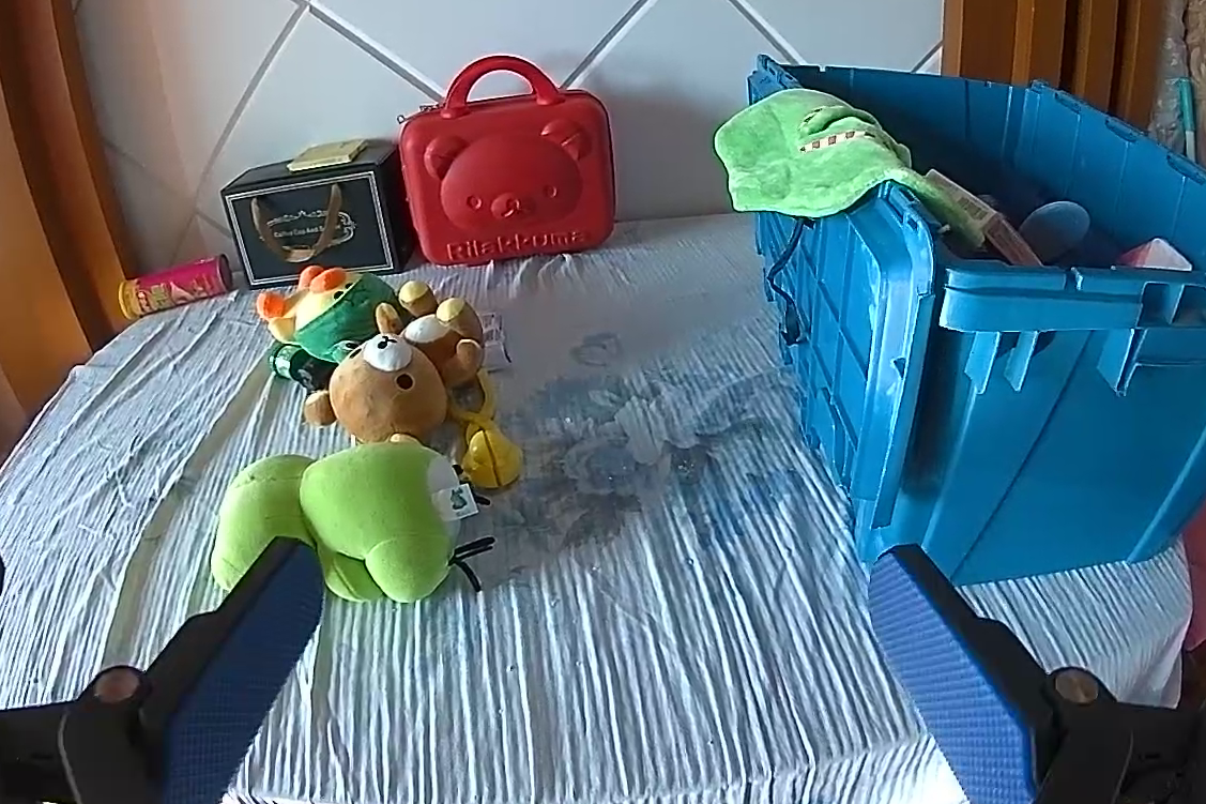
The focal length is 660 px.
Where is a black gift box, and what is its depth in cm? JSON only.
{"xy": [278, 209], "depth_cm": 92.1}
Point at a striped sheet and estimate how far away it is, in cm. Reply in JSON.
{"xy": [665, 730], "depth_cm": 38.6}
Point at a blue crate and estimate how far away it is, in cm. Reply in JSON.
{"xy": [1009, 422], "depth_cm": 32.7}
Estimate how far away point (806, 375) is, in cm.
48.8
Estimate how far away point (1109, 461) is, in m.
0.348
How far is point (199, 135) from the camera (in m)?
0.955
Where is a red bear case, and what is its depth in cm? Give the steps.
Location: (510, 175)
Edge pixels: (403, 169), (610, 143)
Span in the image = √((610 − 403)² + (169 − 143)²) = 209 px
Actual span ≈ 29.4 cm
Distance from the camera = focal length × actual span ÷ span in the image = 660 × 29.4 ÷ 209 = 92.8 cm
